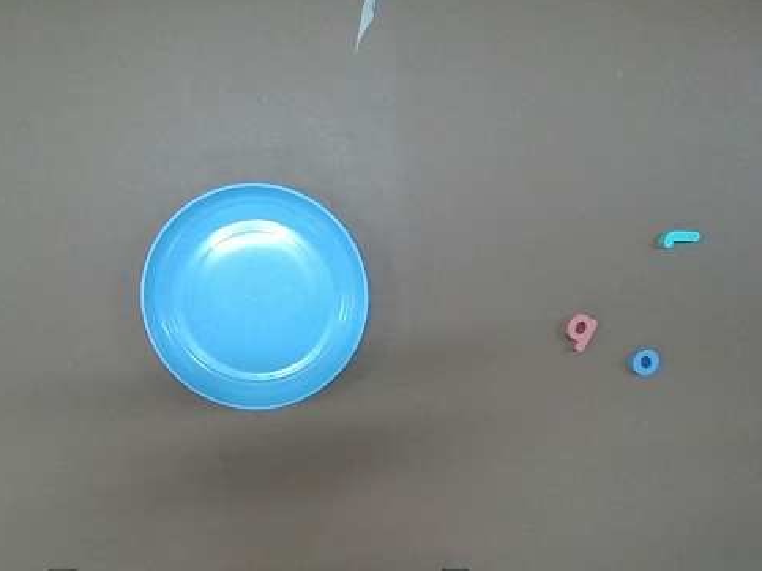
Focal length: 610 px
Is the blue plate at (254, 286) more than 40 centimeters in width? nope
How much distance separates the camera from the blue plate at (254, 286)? approx. 21.6 inches
